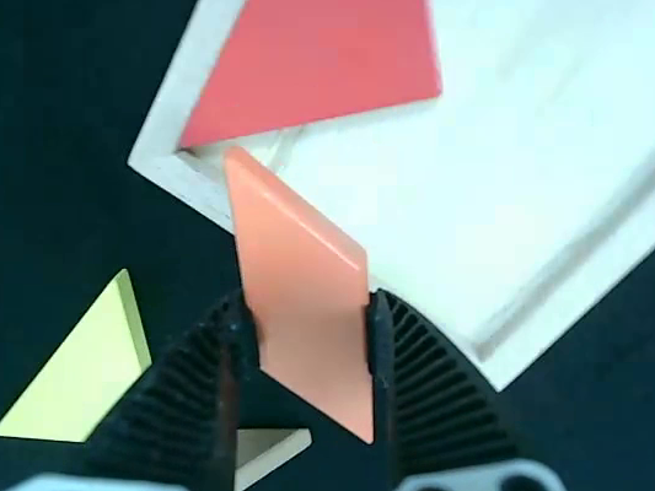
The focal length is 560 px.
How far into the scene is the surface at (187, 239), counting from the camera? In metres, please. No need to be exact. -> About 0.17 metres.
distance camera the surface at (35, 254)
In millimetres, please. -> Approximately 179 millimetres.
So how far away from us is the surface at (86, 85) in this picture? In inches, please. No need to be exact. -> I'd estimate 6 inches.
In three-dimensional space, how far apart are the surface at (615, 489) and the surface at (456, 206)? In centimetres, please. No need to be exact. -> 13 centimetres or so.
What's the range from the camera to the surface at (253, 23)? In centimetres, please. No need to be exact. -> Depth: 14 centimetres.
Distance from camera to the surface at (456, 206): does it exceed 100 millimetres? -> yes
